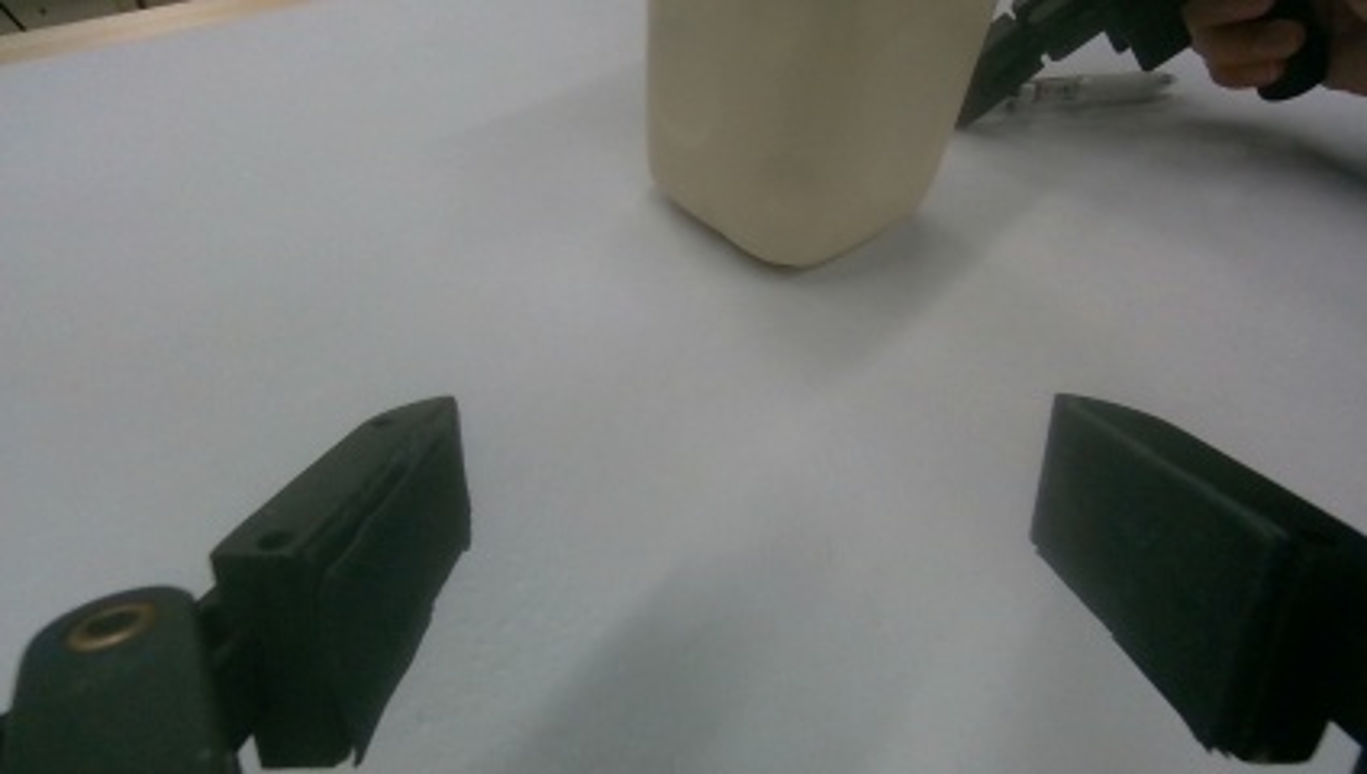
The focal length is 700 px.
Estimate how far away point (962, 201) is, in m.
0.264
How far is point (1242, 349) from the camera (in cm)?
21.7
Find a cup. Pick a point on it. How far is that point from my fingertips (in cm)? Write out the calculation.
Where the fingertips would meet: at (743, 434), depth ≈ 11.4 cm
Cup: at (807, 130), depth ≈ 18.4 cm
Ahead = object depth - fingertip depth = 18.4 - 11.4 = 7.0 cm
Right of the fingertips ≈ 2.3 cm
Down from the fingertips ≈ -7.5 cm
Straight-line distance = √(ahead² + right² + down²) = √(7.0² + 2.3² + (-7.5)²) = 10.5 cm
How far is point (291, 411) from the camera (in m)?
0.180
